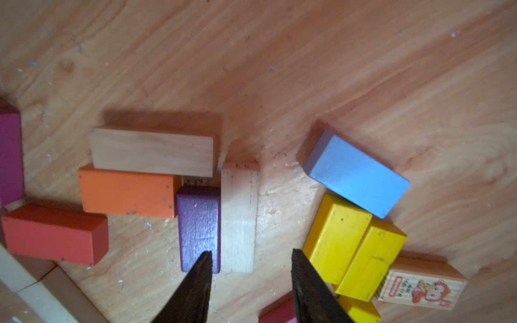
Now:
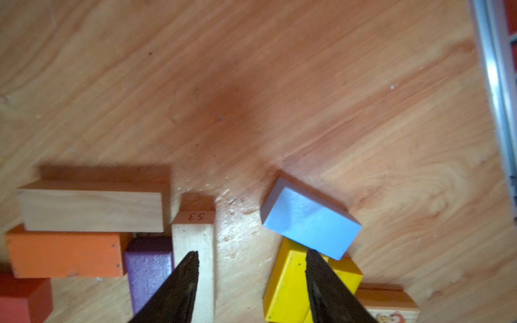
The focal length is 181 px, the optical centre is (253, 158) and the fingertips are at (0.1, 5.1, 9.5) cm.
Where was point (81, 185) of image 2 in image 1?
[140, 129]
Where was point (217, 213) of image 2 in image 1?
[261, 166]
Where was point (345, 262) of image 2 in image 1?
[387, 224]
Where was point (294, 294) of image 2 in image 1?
[335, 250]
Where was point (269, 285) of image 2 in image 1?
[306, 243]
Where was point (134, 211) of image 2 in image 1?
[188, 154]
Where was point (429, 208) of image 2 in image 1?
[484, 173]
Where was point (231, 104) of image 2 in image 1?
[282, 53]
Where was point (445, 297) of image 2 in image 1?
[494, 274]
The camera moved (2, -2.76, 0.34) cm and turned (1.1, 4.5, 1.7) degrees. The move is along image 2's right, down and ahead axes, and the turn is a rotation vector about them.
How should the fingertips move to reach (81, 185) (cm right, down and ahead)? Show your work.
Match in image 1: (140, 129)
Lens distortion: small
Without the rotation = (140, 129) rotated by (-1.1, -4.5, -1.7) degrees = (119, 135)
Disparity in y = 135 - 185 = -50 px
Pixels from centre = 135 - 158 = -23 px
Depth = (focal length * move down - pixels from centre * move ahead) / disparity = (181 * (-2.76) - (-23) * 0.34) / (-50) = (-499.56 - (-7.82)) / (-50) = -491.74 / (-50) = 9.8 cm
Right of the camera = (x - centre x) * depth / focal length = (81 - 253) * 9.8 / 181 = -9.3 cm
Down from the camera = (y - centre y) * depth / focal length = (185 - 158) * 9.8 / 181 = 1.5 cm
From the fingertips = (right, down, depth) - fingertips = (-9.3, 1.5, 9.8) - (0.1, 5.1, 9.5) = (-9.4, -3.6, 0.3) cm
If I closed now, would that point be between the fingertips? no
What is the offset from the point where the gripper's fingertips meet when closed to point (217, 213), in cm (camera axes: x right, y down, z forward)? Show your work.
Match in image 1: (261, 166)
Lens distortion: small
Without the rotation = (261, 166) rotated by (-1.1, -4.5, -1.7) degrees = (247, 169)
Disparity in y = 169 - 213 = -44 px
Pixels from centre = 169 - 158 = 11 px
Depth = (focal length * move down - pixels from centre * move ahead) / disparity = (181 * (-2.76) - 11 * 0.34) / (-44) = (-499.56 - 3.74) / (-44) = -503.3 / (-44) = 11.4 cm
Right of the camera: about -2.3 cm
Down from the camera: about 3.3 cm
From the fingertips = (right, down, depth) - fingertips = (-2.3, 3.3, 11.4) - (0.1, 5.1, 9.5) = (-2.4, -1.8, 1.9) cm
If I closed now, would that point be between the fingertips? no
